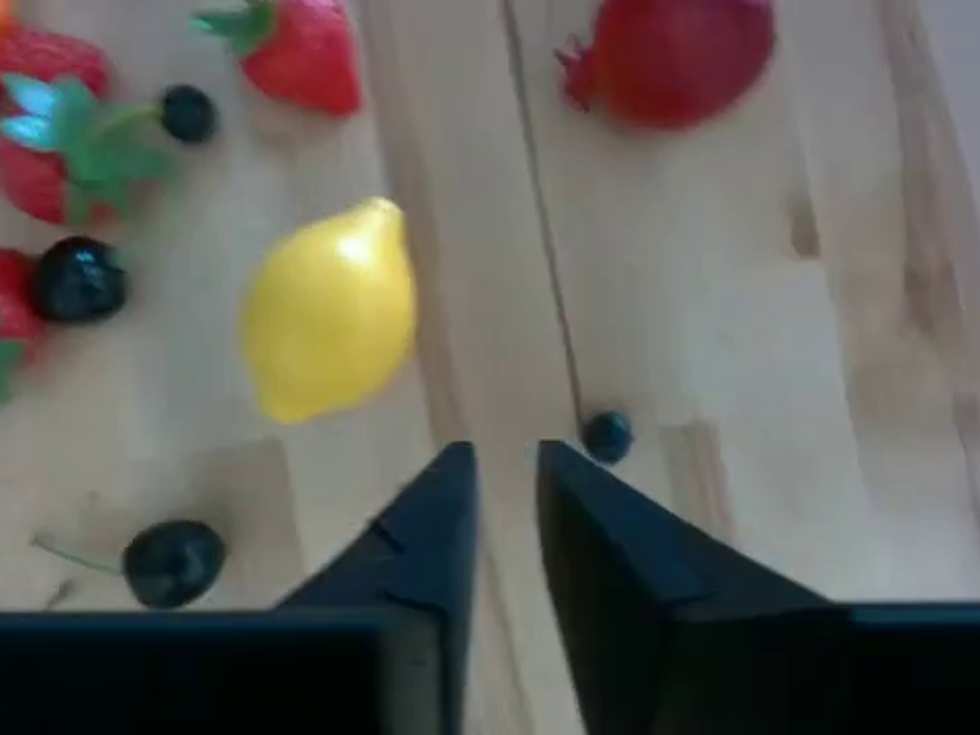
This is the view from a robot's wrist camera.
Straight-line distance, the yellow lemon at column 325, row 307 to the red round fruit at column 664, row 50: 4.3 inches.
